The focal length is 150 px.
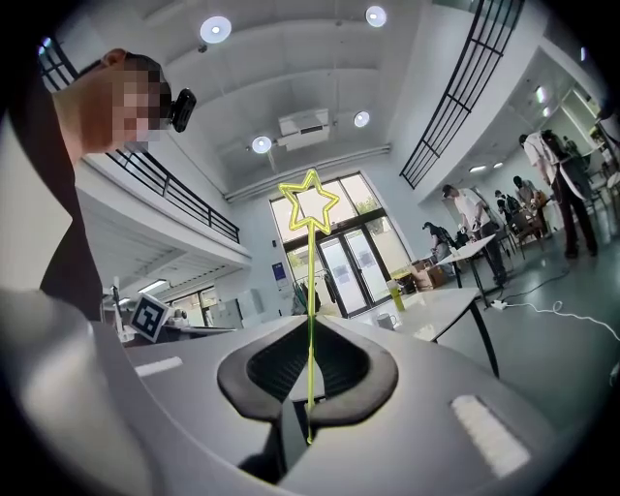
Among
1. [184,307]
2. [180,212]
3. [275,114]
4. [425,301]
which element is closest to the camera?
[425,301]

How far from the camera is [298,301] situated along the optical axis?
3.51 meters

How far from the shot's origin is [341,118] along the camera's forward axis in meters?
4.03

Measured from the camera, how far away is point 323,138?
4008 millimetres

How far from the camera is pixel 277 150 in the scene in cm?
439.3

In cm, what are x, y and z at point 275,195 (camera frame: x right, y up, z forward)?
(-124.8, 168.9, 478.5)

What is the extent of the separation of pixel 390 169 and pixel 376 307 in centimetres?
485.0

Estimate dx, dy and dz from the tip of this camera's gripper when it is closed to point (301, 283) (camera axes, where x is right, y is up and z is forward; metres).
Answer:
(-0.263, -0.962, 3.635)

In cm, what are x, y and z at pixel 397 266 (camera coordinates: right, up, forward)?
(258.1, -67.5, 403.2)

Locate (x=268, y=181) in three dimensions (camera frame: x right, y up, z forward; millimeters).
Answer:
(-1382, 2012, 4367)

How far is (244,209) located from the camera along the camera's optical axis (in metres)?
4.59

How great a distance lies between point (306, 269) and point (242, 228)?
7.888 feet

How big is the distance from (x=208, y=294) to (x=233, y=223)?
2485 millimetres

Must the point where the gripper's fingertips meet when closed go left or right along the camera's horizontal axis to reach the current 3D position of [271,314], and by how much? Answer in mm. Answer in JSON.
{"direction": "left", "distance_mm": 1063}

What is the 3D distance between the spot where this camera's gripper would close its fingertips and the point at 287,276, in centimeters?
392.0

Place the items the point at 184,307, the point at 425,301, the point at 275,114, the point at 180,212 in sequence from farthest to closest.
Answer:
the point at 184,307 → the point at 275,114 → the point at 180,212 → the point at 425,301

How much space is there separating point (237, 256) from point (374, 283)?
380.3cm

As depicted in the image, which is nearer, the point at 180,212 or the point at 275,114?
the point at 180,212

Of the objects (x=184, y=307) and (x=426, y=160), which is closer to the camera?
(x=426, y=160)

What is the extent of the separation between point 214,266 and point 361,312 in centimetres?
439.5

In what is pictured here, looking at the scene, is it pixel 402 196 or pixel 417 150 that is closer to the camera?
pixel 417 150

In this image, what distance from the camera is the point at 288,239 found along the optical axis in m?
4.47

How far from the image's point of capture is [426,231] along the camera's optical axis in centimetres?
396.0

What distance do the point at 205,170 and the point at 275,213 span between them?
2501mm

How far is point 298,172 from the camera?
14.807 feet

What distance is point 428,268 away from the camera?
9.961 feet

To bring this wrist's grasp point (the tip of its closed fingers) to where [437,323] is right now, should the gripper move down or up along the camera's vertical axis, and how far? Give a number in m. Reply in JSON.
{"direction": "down", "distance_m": 0.327}
